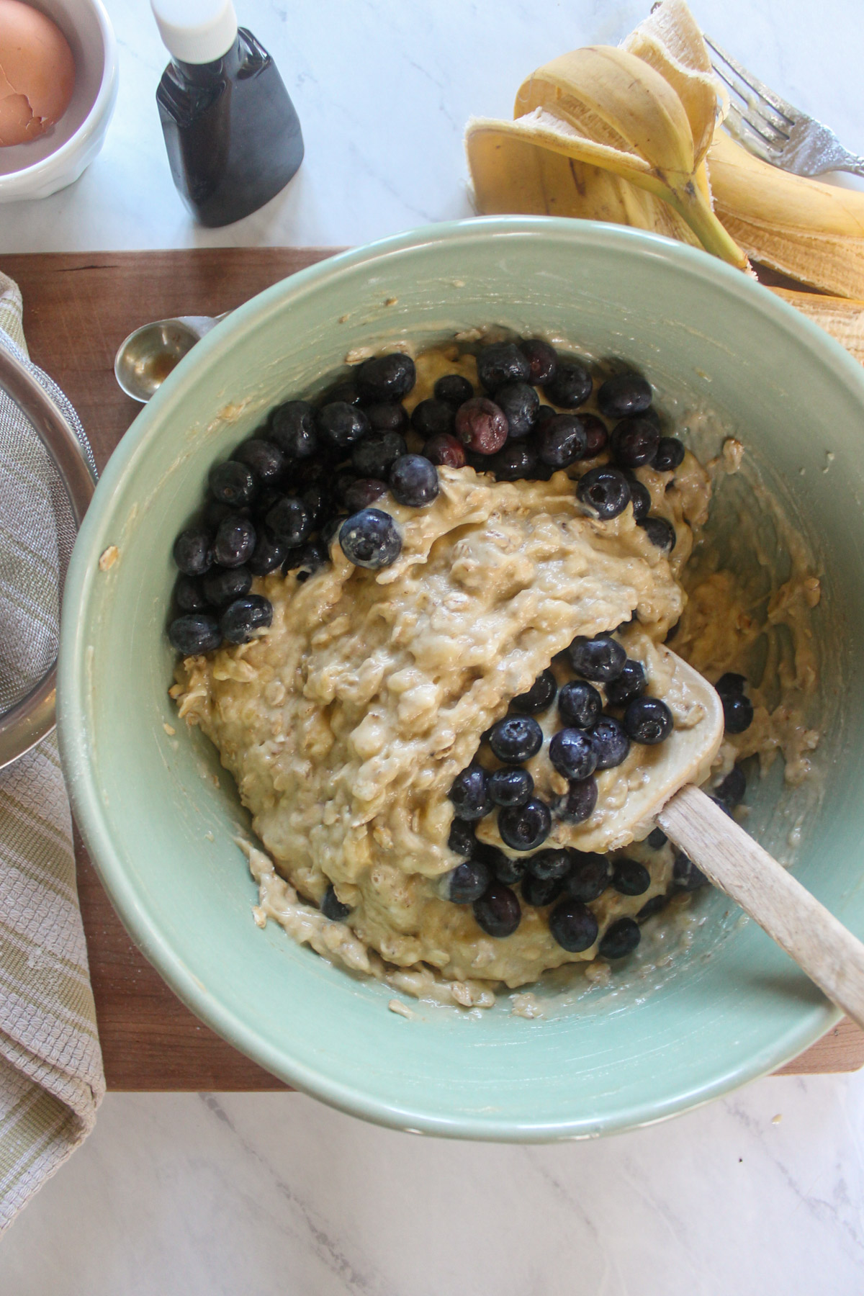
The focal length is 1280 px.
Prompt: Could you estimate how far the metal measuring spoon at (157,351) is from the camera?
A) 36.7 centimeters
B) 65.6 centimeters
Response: A) 36.7 centimeters

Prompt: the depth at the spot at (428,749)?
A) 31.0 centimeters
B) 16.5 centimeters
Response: A) 31.0 centimeters

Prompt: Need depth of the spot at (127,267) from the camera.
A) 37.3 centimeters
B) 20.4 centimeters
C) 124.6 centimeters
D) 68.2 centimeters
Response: A) 37.3 centimeters

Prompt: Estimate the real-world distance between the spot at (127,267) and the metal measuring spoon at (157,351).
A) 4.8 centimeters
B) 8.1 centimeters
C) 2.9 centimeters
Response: C) 2.9 centimeters

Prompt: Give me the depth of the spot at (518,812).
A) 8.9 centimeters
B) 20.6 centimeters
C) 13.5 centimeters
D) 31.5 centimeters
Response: D) 31.5 centimeters

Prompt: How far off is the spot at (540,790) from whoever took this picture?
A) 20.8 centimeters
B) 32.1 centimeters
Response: B) 32.1 centimeters

